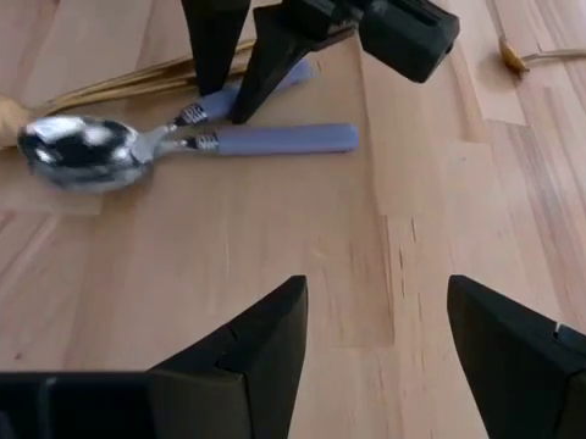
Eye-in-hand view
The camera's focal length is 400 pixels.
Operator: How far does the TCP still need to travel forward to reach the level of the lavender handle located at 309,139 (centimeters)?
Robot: about 13.6 centimeters
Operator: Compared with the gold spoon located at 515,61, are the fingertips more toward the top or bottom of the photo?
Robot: bottom
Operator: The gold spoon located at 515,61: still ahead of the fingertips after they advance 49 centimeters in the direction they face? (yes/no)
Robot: no
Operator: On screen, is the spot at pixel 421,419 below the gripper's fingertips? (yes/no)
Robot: yes
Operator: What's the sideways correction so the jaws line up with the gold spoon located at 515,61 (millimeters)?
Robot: 127 millimeters to the right
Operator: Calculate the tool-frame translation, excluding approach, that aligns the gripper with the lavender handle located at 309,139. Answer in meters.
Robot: 0.033 meters to the left; 0.020 meters up
